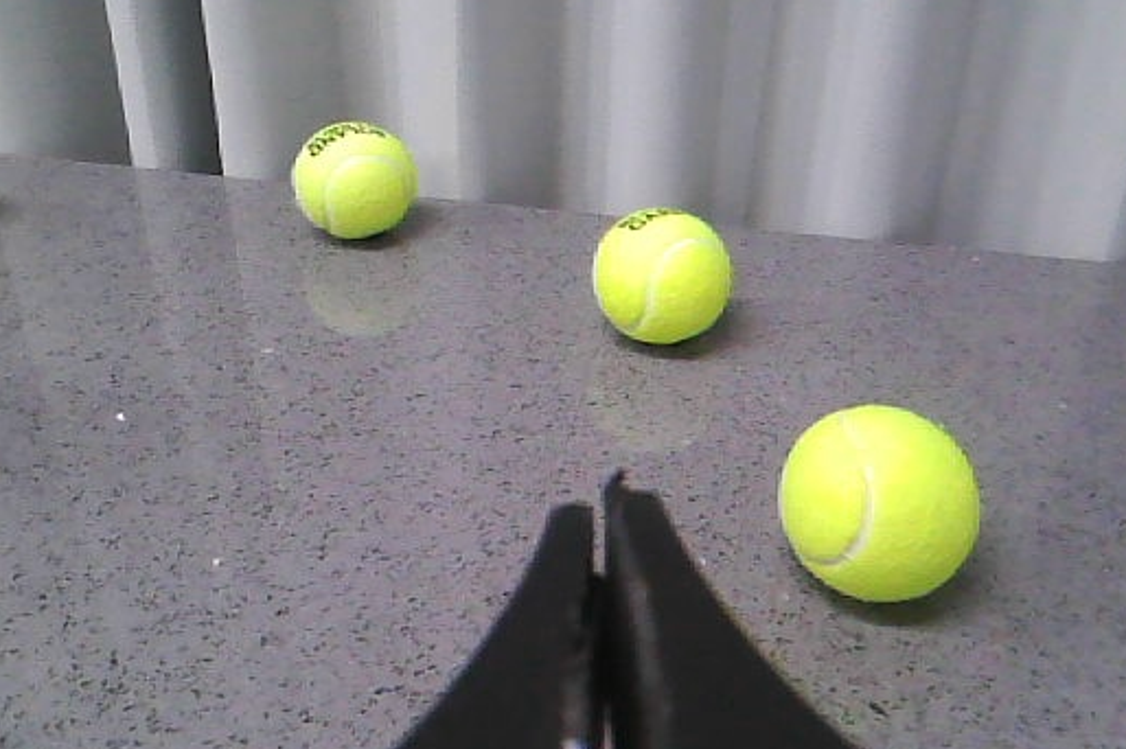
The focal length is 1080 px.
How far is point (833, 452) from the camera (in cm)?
36.6
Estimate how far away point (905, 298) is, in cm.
59.0
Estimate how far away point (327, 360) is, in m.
0.51
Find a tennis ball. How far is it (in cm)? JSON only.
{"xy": [879, 493], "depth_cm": 35.1}
